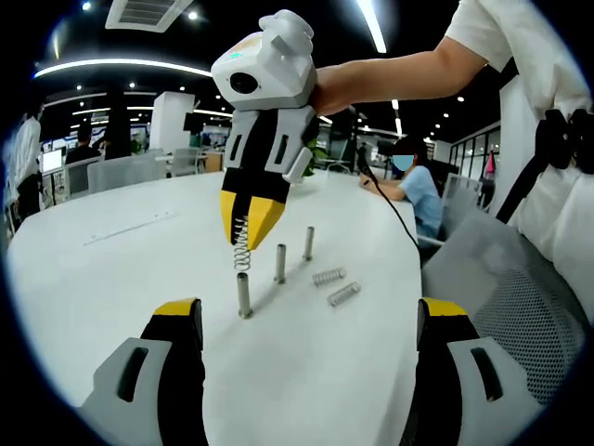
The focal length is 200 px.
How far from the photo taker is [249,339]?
16.7 cm

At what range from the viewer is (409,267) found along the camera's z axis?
337 millimetres

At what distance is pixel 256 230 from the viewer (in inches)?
5.99

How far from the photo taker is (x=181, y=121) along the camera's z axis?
431.9 cm

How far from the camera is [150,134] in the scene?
400.4cm

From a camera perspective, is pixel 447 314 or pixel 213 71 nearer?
pixel 447 314

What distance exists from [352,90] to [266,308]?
26.6 cm

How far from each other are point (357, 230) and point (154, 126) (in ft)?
20.164

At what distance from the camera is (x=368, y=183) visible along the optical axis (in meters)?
1.125

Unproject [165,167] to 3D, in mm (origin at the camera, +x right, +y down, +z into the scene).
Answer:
(-1973, -705, 2218)

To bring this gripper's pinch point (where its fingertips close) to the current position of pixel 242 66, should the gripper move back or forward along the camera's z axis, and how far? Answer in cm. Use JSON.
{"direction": "back", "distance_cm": 1.9}

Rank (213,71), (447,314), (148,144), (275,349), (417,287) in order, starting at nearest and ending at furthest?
(447,314) < (213,71) < (275,349) < (417,287) < (148,144)

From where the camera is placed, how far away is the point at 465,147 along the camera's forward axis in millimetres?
3945

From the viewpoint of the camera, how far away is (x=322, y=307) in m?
0.229

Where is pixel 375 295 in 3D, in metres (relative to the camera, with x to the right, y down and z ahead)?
(0.103, 0.112, 0.256)

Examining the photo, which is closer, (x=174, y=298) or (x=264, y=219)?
(x=264, y=219)

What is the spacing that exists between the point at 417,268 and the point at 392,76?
0.333 metres

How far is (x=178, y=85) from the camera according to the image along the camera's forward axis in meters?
3.663

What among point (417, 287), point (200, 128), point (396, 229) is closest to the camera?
point (417, 287)

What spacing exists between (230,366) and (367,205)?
0.730m

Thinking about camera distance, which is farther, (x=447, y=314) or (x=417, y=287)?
(x=417, y=287)

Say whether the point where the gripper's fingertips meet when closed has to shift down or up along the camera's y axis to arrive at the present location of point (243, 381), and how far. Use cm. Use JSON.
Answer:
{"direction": "down", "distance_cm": 8.4}

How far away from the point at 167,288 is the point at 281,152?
0.230 meters

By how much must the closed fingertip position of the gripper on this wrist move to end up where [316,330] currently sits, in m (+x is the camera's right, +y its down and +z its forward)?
(0.010, 0.066, 0.076)

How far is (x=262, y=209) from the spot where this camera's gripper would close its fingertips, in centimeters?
8.1

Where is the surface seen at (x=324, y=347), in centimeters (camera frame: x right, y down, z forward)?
(2.0, 13.3, 17.0)

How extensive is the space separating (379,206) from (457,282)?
582mm
